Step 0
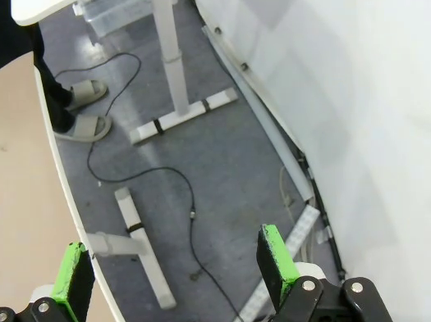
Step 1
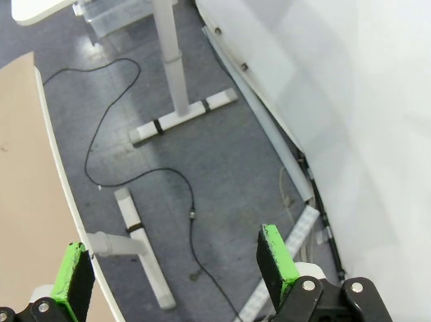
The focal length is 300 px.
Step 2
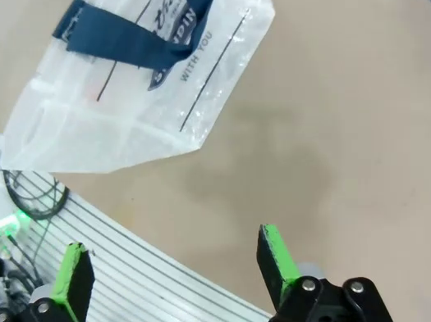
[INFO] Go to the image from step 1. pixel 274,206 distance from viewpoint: 1219 millimeters
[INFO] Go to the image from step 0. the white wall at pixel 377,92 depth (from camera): 591 millimeters
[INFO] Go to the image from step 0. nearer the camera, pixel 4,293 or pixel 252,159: pixel 4,293
